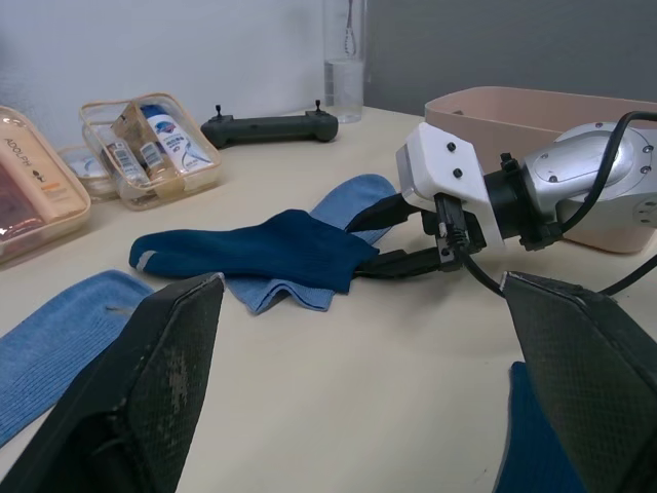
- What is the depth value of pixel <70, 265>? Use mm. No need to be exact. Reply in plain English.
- Pixel <70, 265> sits 358 mm from the camera.
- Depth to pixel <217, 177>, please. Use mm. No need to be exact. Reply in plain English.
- The distance from the camera to pixel <217, 177> is 501 mm.
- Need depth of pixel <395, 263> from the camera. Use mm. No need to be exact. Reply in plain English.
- The camera sees pixel <395, 263> at a depth of 303 mm.
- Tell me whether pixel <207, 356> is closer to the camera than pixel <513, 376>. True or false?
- True.
